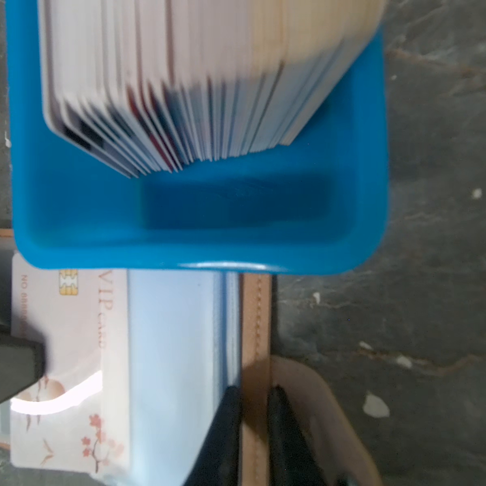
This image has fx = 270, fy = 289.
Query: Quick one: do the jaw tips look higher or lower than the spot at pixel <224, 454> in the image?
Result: higher
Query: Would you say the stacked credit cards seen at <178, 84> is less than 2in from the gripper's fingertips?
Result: no
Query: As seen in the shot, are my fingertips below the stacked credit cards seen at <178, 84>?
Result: yes
